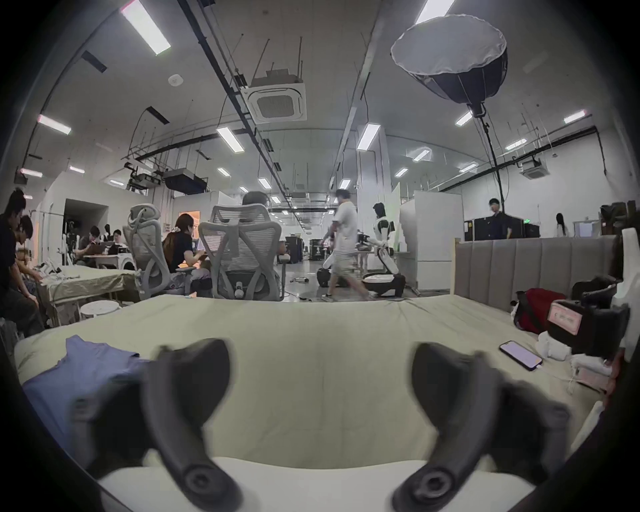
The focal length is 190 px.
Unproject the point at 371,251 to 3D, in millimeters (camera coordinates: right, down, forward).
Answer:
(963, -105, 3505)

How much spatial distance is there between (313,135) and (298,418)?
7018mm

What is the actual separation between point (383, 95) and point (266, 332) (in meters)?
5.715

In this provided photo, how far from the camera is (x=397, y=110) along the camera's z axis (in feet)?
13.596

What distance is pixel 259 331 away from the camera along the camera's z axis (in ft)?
2.073

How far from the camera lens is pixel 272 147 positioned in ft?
20.741

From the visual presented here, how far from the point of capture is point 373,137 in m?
3.692

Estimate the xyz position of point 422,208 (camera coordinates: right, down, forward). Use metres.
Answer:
(1.693, -0.793, 2.791)

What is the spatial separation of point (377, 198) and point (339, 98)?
3247mm

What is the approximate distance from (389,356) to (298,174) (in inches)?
342.01

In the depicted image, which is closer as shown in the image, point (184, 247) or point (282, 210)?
point (184, 247)

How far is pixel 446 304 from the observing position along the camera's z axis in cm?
86.8

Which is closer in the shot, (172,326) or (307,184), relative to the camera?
(172,326)

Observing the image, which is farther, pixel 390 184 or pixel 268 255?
pixel 390 184

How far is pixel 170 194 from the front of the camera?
220.27 inches

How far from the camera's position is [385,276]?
286.2 cm

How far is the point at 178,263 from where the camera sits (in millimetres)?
1377

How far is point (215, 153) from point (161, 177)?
2210 millimetres

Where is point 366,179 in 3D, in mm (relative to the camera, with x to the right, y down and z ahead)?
(1506, -2527, 5739)

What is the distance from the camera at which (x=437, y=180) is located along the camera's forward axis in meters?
6.696

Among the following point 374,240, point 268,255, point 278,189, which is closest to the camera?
point 268,255

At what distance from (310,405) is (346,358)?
196 mm

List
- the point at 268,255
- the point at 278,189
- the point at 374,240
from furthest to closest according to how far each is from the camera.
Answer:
the point at 278,189, the point at 374,240, the point at 268,255
